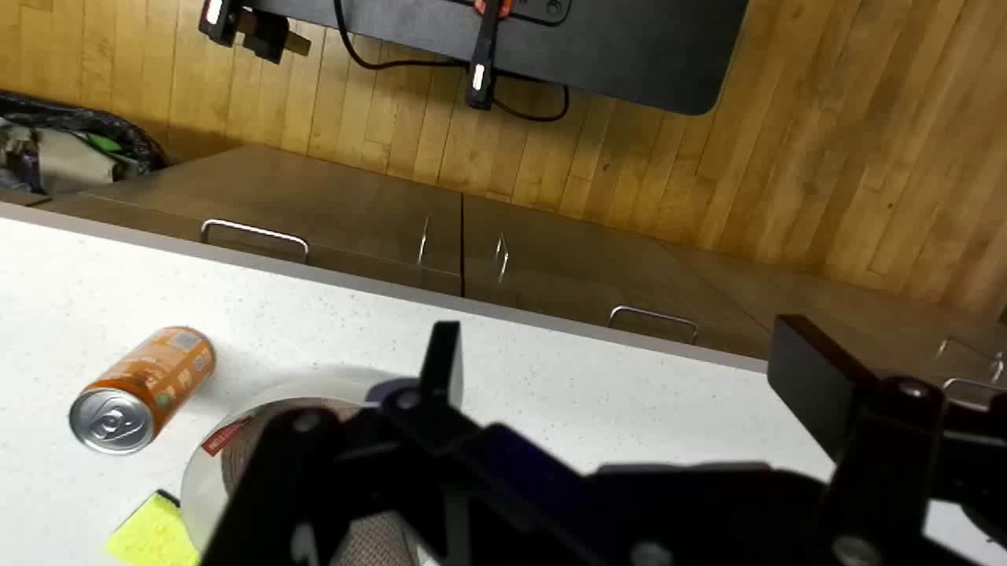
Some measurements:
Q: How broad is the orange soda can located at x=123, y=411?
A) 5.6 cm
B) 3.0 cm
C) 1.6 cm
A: A) 5.6 cm
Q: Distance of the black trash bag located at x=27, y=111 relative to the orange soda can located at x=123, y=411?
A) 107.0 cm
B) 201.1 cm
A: A) 107.0 cm
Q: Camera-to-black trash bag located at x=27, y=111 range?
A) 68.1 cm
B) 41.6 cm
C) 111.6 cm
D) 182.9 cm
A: C) 111.6 cm
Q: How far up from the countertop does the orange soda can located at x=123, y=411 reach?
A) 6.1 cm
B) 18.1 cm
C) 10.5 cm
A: C) 10.5 cm
